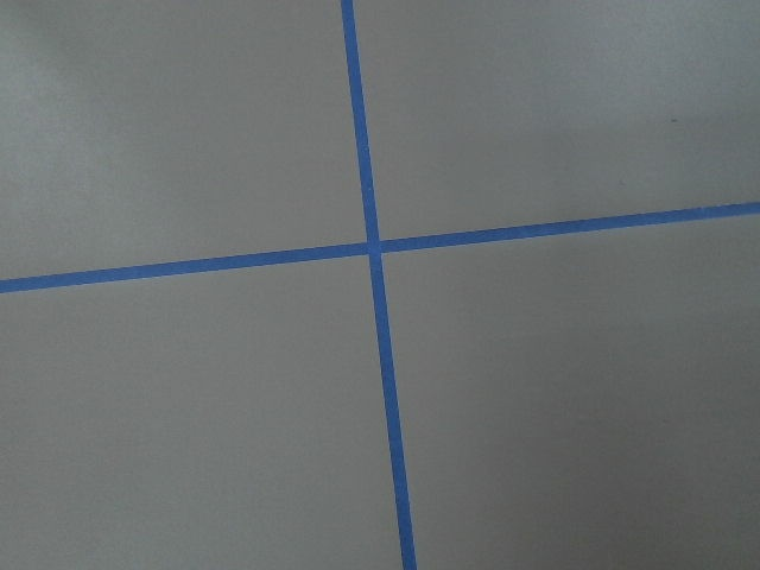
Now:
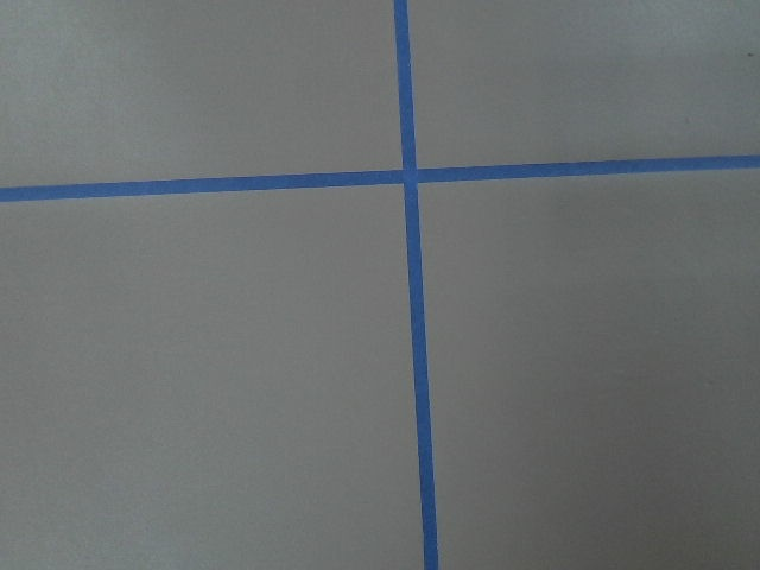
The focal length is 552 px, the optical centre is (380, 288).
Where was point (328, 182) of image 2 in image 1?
[300, 257]
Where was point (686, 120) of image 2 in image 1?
[621, 182]
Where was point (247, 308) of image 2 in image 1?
[230, 377]
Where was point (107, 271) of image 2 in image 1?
[100, 350]
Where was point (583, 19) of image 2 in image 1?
[521, 99]
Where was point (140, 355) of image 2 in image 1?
[133, 427]
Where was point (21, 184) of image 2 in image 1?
[21, 275]
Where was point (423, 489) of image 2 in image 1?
[403, 540]
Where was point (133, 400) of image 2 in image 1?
[127, 470]
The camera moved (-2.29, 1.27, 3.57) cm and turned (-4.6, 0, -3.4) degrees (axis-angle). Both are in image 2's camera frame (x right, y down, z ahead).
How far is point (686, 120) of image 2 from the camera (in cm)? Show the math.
In image 1: (621, 182)
Lens distortion: small
Without the rotation = (621, 182) rotated by (4.6, 0, 3.4) degrees = (633, 150)
Shift in x = 633 - 686 = -53 px
Pixels from centre = 633 - 380 = 253 px
Depth = (focal length * move right - pixels from centre * move ahead) / shift = (552 * (-2.29) - 253 * 3.57) / (-53) = (-1264.08 - 903.21) / (-53) = -2167.29 / (-53) = 40.9 cm
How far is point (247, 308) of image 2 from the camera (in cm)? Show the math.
In image 1: (230, 377)
Lens distortion: small
Without the rotation = (230, 377) rotated by (4.6, 0, 3.4) degrees = (228, 323)
Shift in x = 228 - 247 = -19 px
Pixels from centre = 228 - 380 = -152 px
Depth = (focal length * move right - pixels from centre * move ahead) / shift = (552 * (-2.29) - (-152) * 3.57) / (-19) = (-1264.08 - (-542.64)) / (-19) = -721.44 / (-19) = 38.0 cm
